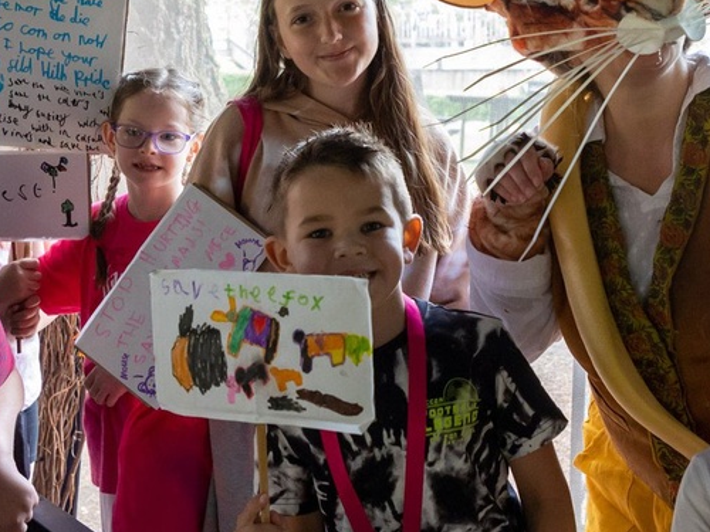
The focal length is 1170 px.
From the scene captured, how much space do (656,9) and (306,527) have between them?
807mm

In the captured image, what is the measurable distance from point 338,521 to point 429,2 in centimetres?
197

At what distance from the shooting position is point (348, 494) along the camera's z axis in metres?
1.54

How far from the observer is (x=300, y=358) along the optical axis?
4.05 ft

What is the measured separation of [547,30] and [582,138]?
22cm

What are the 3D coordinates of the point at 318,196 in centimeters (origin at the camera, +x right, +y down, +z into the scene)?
(-5, -9, 152)

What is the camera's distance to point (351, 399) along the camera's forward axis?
123 cm

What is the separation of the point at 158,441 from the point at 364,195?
0.82 meters

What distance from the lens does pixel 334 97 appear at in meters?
2.02

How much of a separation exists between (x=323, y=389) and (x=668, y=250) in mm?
570

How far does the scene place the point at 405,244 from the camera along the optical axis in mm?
1596

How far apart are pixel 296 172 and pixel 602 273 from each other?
439 mm

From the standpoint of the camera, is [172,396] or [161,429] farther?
[161,429]

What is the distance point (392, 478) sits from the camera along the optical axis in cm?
155

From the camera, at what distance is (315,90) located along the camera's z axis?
204 centimetres

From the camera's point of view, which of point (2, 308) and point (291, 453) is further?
point (2, 308)

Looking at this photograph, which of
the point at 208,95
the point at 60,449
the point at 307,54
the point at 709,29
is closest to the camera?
the point at 709,29

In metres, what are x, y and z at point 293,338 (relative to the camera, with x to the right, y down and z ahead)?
(-0.07, 0.08, 1.23)

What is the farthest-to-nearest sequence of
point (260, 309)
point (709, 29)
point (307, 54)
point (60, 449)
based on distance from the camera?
point (60, 449) > point (307, 54) > point (709, 29) > point (260, 309)

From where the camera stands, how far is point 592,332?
1555mm

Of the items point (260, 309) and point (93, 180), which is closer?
point (260, 309)

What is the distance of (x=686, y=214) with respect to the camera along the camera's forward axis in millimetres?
1540

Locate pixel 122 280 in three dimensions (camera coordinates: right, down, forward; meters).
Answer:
(-0.40, 0.02, 1.99)
